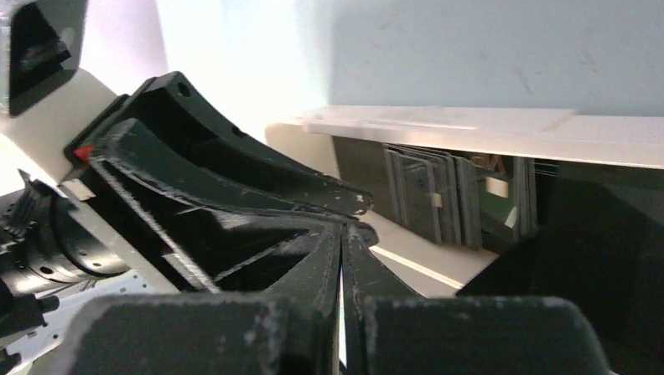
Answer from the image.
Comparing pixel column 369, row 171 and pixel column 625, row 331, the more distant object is pixel column 369, row 171.
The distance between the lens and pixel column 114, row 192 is 0.14 meters.
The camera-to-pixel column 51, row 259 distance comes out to 0.17 meters.
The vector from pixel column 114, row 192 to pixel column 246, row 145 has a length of 0.06 meters.
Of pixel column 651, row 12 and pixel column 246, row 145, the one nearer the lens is pixel column 651, row 12.
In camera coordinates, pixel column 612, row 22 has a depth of 0.13 meters.
